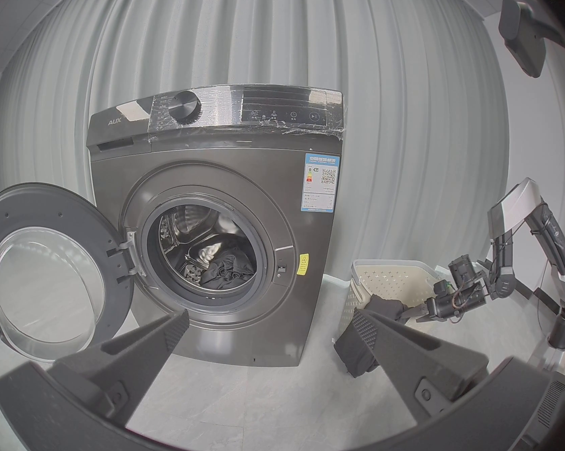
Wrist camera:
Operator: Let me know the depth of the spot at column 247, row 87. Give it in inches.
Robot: 10.6 inches
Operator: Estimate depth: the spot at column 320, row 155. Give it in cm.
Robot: 31.7 centimeters
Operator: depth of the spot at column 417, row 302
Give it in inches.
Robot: 25.9 inches
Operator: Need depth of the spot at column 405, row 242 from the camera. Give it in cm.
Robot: 104.3 centimeters
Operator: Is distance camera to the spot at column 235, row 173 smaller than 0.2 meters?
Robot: nope
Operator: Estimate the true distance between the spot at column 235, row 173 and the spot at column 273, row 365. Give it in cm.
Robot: 66.6 centimeters
